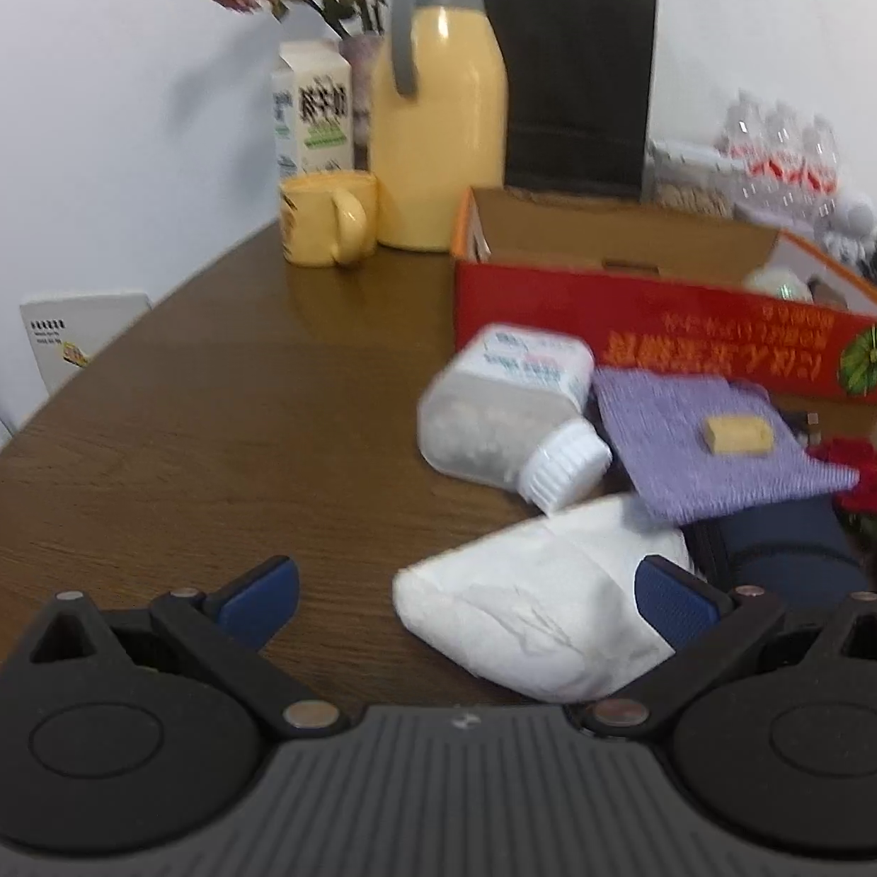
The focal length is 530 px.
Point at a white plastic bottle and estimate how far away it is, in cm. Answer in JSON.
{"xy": [500, 418], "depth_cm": 21.4}
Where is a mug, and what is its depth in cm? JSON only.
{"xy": [328, 210], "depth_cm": 43.5}
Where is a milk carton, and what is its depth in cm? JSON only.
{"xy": [312, 76], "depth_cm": 47.3}
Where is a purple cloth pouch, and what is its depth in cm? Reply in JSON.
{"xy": [654, 418], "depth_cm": 25.7}
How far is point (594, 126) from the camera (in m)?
0.54
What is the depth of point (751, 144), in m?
0.58
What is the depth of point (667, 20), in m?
0.52
